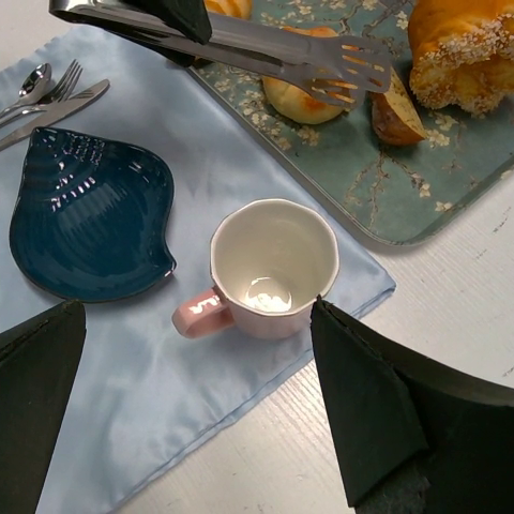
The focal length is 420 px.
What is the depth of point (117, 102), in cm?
46.9
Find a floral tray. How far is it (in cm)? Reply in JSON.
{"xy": [429, 198], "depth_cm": 39.5}
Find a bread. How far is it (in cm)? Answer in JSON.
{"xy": [397, 112], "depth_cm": 37.4}
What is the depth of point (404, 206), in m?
0.39
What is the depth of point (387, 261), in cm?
37.7
